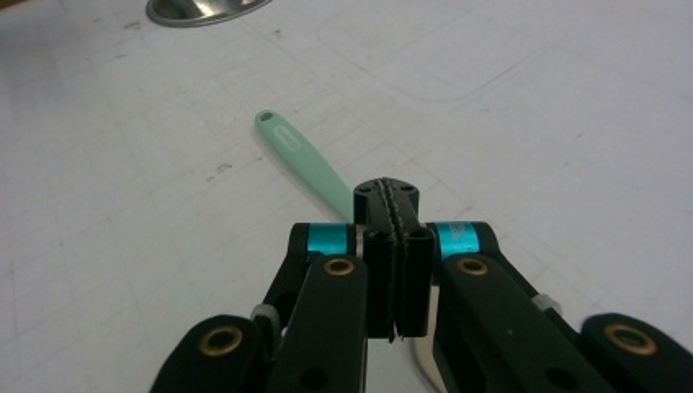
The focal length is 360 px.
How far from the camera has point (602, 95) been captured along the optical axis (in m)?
0.189

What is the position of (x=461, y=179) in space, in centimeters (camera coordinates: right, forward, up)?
(5.5, 16.8, 0.8)

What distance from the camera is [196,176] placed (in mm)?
194

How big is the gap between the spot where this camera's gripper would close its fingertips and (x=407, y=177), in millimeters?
66

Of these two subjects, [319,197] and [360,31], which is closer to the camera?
[319,197]

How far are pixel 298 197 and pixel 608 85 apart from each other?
17.9cm

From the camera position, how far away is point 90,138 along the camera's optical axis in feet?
0.752

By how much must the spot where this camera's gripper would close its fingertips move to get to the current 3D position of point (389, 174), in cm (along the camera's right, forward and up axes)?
(1.3, 6.4, 1.7)

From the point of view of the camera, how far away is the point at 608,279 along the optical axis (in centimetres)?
13.0

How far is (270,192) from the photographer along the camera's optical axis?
17.9cm

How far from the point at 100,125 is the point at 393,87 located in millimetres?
196

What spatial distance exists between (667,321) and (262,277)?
0.484 ft

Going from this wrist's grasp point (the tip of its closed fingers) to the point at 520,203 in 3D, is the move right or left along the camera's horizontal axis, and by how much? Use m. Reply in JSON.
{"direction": "right", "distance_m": 0.068}

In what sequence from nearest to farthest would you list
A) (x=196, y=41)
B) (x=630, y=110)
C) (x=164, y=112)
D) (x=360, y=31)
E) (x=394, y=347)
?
(x=394, y=347)
(x=630, y=110)
(x=164, y=112)
(x=360, y=31)
(x=196, y=41)

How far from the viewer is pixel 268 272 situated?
5.97 inches

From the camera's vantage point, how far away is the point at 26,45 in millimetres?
336

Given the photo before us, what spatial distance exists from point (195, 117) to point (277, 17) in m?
0.129

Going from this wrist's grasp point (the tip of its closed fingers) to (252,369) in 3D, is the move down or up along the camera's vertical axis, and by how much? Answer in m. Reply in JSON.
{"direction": "down", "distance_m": 0.017}

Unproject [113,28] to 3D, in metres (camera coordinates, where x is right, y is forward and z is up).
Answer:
(-0.219, 0.333, 0.158)

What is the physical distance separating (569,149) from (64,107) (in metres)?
0.328

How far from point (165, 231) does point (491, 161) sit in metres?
0.162

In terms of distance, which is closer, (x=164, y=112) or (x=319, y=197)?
(x=319, y=197)

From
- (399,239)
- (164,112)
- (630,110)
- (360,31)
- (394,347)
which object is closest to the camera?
(399,239)

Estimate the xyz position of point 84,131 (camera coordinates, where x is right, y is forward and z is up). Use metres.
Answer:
(-0.174, 0.235, 0.043)

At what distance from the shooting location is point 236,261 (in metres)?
0.157

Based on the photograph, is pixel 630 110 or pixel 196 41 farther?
pixel 196 41

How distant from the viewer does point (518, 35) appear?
0.234 metres
